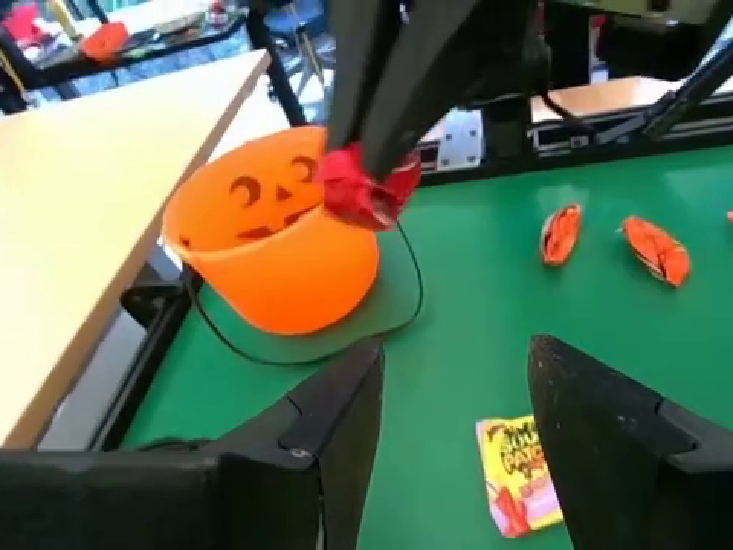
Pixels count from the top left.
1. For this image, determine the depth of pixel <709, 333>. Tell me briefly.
Close to 34.9 cm.
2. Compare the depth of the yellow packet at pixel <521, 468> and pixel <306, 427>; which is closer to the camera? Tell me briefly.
The closer one is pixel <306, 427>.
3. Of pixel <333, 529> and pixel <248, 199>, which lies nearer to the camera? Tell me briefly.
The nearer one is pixel <333, 529>.
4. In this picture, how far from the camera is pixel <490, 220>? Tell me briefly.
Approximately 50.6 cm.
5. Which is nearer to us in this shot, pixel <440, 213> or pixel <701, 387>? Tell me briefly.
That's pixel <701, 387>.
